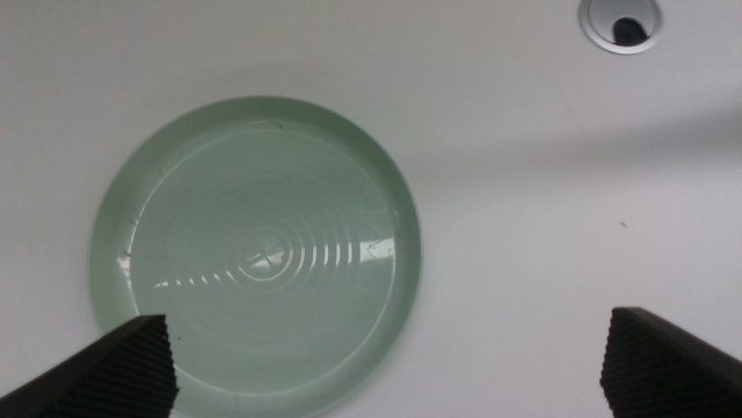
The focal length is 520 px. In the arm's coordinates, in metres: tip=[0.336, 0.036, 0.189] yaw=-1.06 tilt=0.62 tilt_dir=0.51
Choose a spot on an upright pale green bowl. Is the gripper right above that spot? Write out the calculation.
Upright pale green bowl: at (257, 258)
Where the gripper would land: (382, 350)
Error right in the image ≈ -0.074 m
Error up in the image ≈ 0.053 m
Image right, in the arm's axes = (cos(yaw), sin(yaw)) = (cos(-1.06), sin(-1.06)) = (0.489, -0.872)
Image up, in the arm's axes = (-sin(yaw), cos(yaw)) = (0.872, 0.489)
Move = error right × image right + error up × image up = -0.074 × (0.489, -0.872) + 0.053 × (0.872, 0.489) = (0.010, 0.090) m
Goal = tip + move = (0.336, 0.036) + (0.010, 0.090) = (0.346, 0.126) m
Length of the move = √(0.010² + 0.090²) = 0.091 m
Lined up (within 0.02 m)? 0.091 ≥ 0.02, so no
